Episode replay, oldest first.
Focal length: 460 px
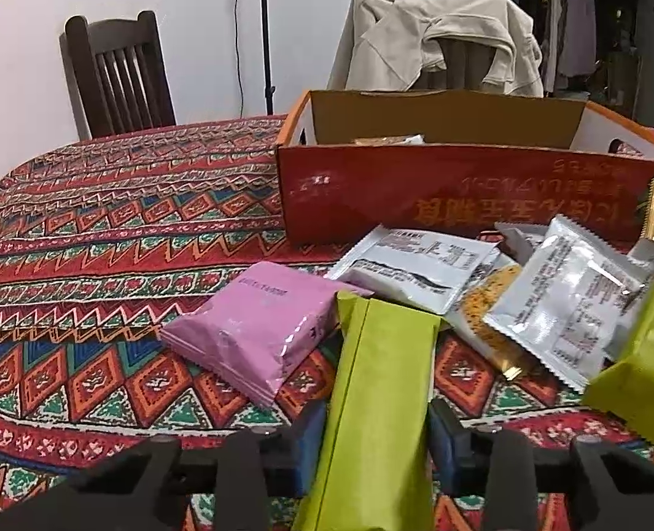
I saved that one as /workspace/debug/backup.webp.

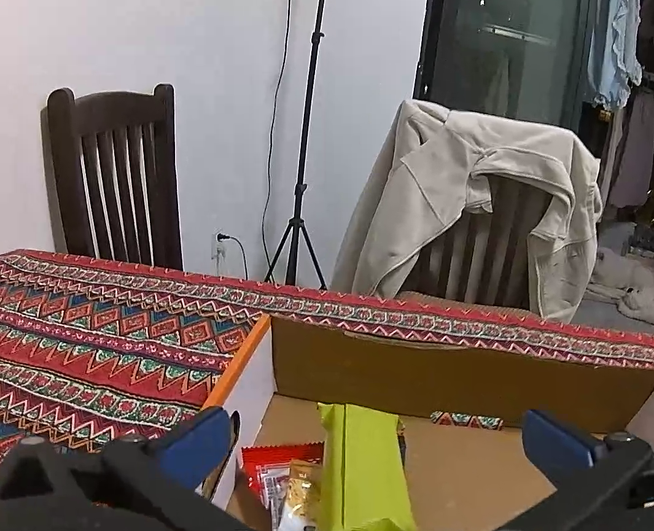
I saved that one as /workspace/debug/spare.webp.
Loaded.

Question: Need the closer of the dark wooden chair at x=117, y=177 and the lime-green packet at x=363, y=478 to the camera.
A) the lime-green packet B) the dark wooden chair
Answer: A) the lime-green packet

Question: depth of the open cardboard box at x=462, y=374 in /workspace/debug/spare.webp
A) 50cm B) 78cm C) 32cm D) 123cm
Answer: C) 32cm

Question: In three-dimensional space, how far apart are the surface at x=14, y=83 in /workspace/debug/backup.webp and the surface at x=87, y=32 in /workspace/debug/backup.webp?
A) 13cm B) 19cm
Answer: B) 19cm

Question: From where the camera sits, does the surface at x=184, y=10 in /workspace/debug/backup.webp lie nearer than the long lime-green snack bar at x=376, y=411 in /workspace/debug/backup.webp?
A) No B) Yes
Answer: A) No

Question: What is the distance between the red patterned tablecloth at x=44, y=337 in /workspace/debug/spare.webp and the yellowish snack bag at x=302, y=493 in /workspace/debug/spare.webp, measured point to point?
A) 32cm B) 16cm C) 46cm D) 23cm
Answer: A) 32cm

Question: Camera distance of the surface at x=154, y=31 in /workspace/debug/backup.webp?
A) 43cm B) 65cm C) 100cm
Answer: C) 100cm

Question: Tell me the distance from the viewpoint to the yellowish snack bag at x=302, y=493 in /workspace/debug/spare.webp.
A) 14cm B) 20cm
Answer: B) 20cm

